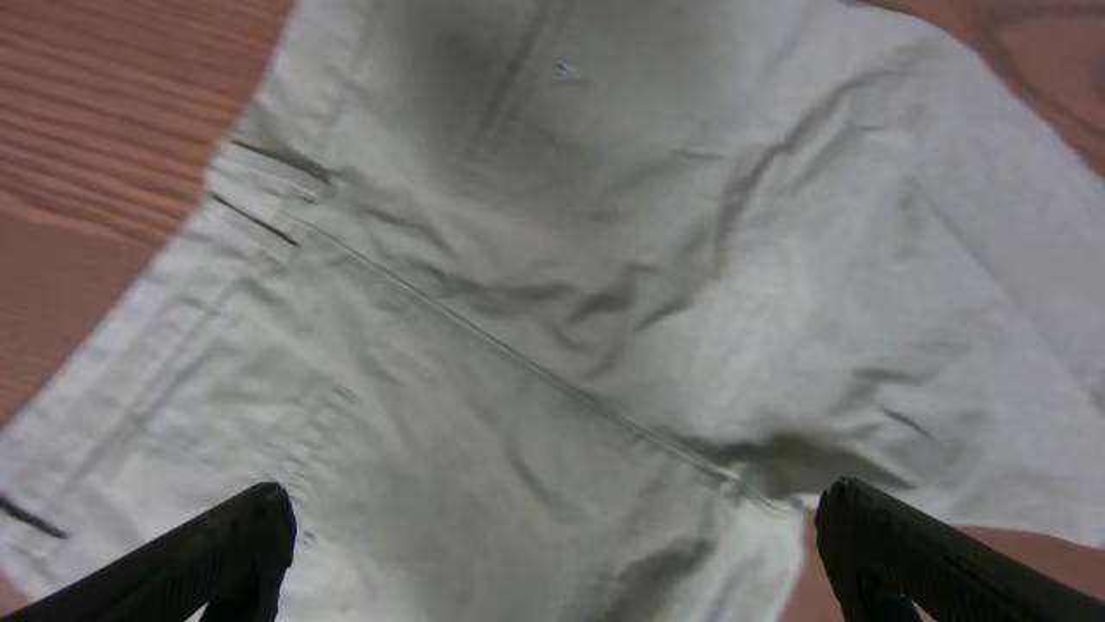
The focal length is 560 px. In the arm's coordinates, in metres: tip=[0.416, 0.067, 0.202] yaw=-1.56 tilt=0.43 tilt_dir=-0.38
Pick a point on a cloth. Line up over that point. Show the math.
Cloth: pixel (627, 265)
Spot straight below the gripper: (486, 350)
Gap right in the image: about 0.079 m
Gap up in the image: about 0.046 m
Image right, in the arm's axes = (cos(yaw), sin(yaw)) = (cos(-1.56), sin(-1.56)) = (0.011, -1.000)
Image up, in the arm's axes = (-sin(yaw), cos(yaw)) = (1.000, 0.011)
Move = gap right * image right + gap up * image up = 0.079 * (0.011, -1.000) + 0.046 * (1.000, 0.011) = (0.047, -0.078) m
Goal = tip + move = (0.416, 0.067) + (0.047, -0.078) = (0.463, -0.011) m
Length of the move = sqrt(0.047^2 + (-0.078)^2) = 0.091 m
Lined up before moving (within 0.02 m)? 0.091 >= 0.02, so no
